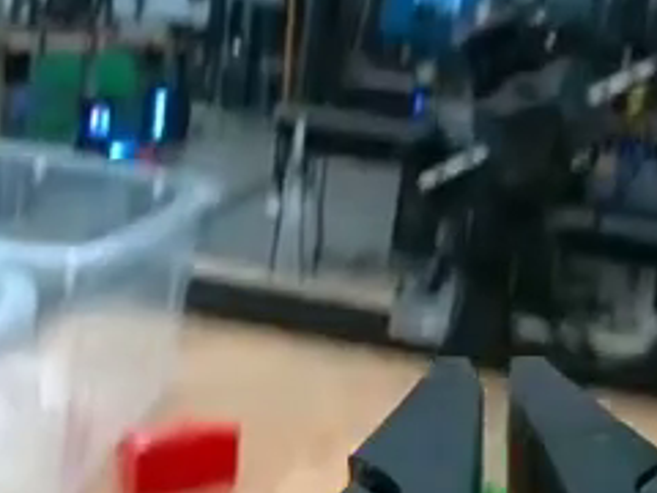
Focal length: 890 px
Operator: Is the red block seen at (179, 461) narrow enough for the jaws at an opening of 1.9 cm? (yes/no)
Robot: no
Operator: Which horizontal direction must the red block seen at (179, 461) itself travel to be centred in the picture?
Robot: right
